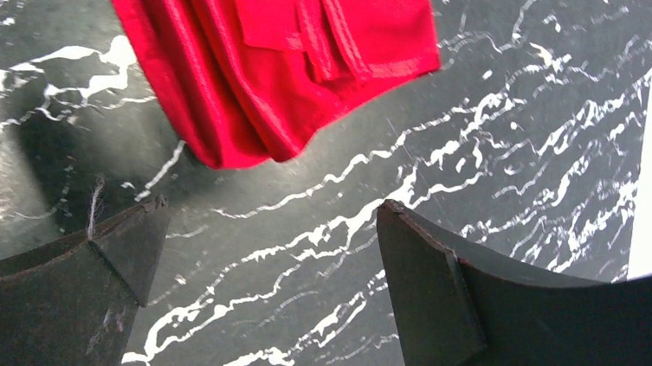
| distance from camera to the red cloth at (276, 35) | 17.3 cm |
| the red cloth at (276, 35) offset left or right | 0.3 cm to the right |
